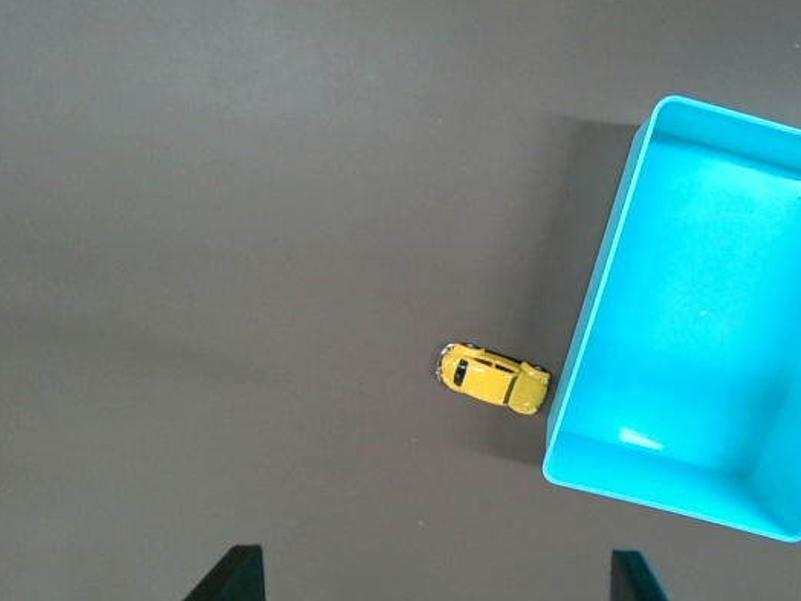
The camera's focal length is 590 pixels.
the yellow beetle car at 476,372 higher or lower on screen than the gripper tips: higher
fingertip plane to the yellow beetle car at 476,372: 39.1 cm
